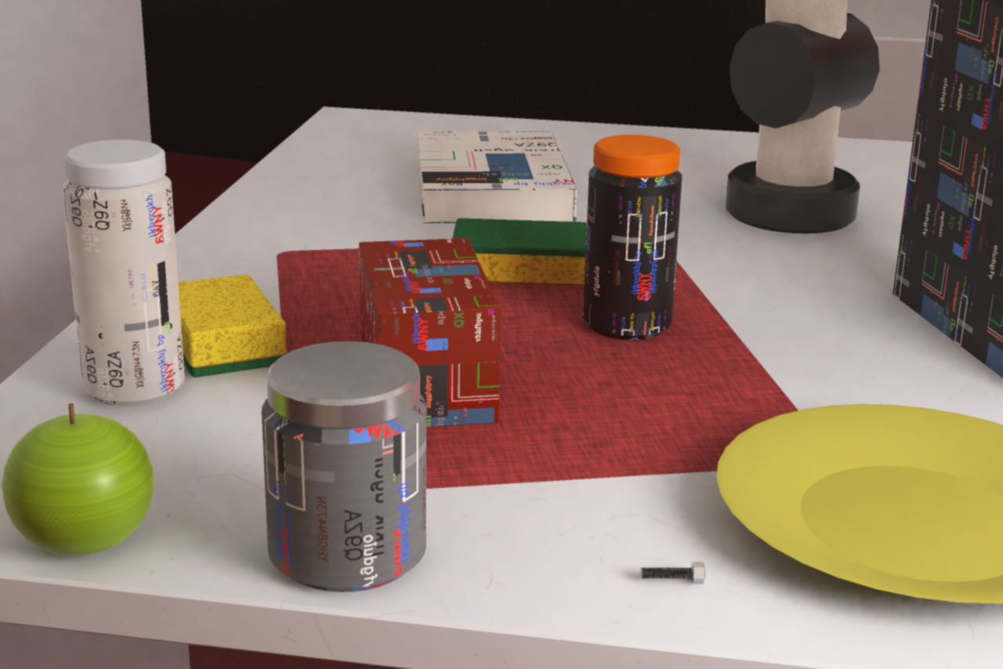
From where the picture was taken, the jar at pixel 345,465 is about 67.0 centimeters away.
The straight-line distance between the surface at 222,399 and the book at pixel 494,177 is 42.6 centimeters.
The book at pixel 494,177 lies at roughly 125.1 centimeters from the camera.
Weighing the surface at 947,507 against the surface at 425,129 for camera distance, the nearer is the surface at 947,507.
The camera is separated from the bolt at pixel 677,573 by 71.3 centimeters.
